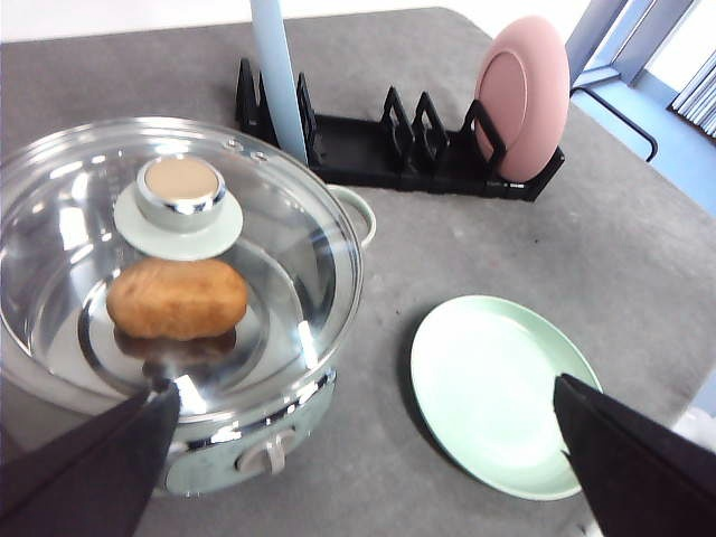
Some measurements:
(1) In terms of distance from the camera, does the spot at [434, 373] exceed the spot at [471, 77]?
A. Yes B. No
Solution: B.
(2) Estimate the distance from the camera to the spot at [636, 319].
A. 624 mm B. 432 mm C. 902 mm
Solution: A.
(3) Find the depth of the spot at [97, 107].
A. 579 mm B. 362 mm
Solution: A.
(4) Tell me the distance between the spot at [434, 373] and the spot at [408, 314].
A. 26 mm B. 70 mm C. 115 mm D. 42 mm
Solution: B.
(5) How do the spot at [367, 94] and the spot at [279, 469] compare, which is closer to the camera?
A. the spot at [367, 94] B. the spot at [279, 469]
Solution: B.
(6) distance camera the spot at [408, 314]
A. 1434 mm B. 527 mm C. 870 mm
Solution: B.
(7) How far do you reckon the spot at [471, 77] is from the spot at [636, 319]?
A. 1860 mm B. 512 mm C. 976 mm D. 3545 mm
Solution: B.
